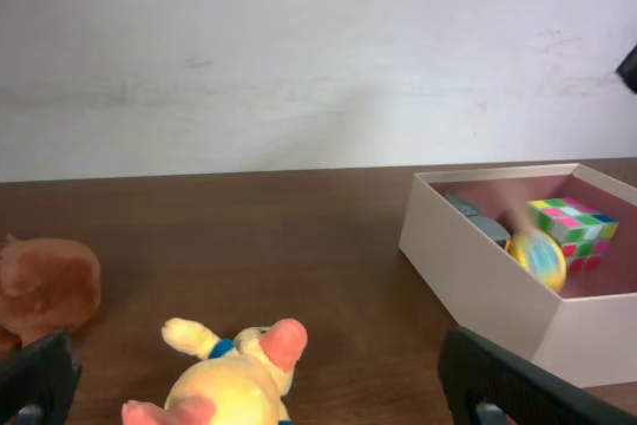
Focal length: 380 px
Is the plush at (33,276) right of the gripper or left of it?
The plush at (33,276)? left.

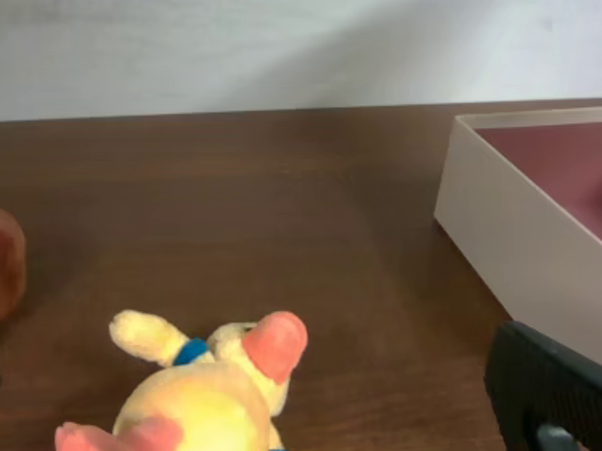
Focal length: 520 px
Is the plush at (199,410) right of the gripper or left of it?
The plush at (199,410)? left.

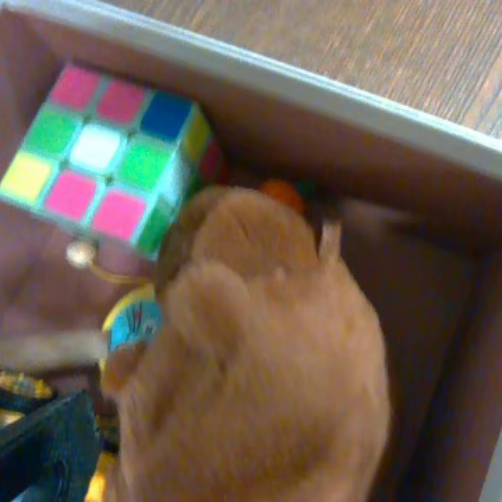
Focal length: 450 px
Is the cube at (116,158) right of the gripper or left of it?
The cube at (116,158)? left.

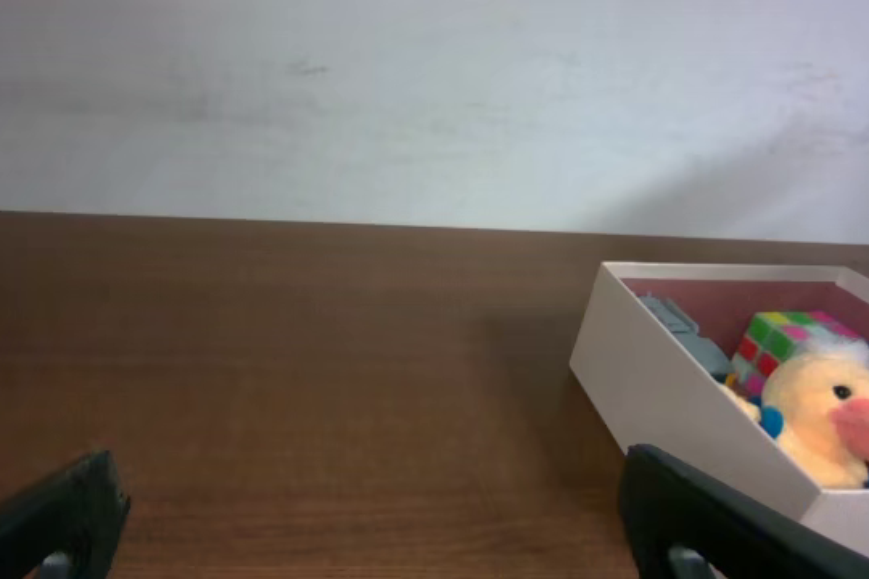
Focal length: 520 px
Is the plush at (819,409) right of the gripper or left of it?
The plush at (819,409)? right.

